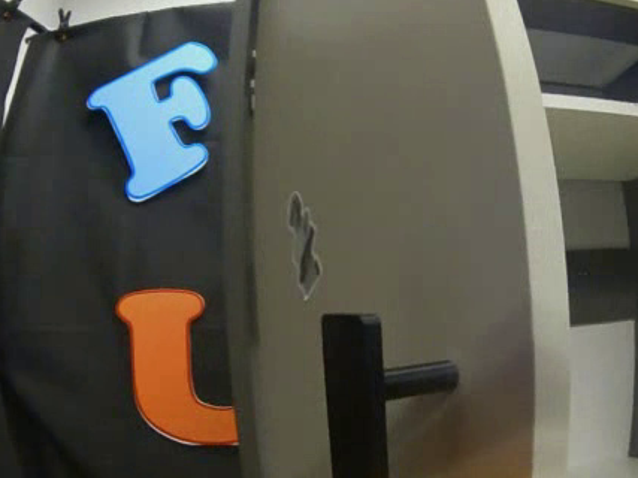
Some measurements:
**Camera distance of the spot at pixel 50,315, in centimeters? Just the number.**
72.0

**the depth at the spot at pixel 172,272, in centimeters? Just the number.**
75.0

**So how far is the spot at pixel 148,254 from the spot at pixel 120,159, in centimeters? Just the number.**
20.6

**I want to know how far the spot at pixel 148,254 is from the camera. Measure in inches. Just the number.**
29.7

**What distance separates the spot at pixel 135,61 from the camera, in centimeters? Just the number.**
83.7

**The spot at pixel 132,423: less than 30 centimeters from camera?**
No

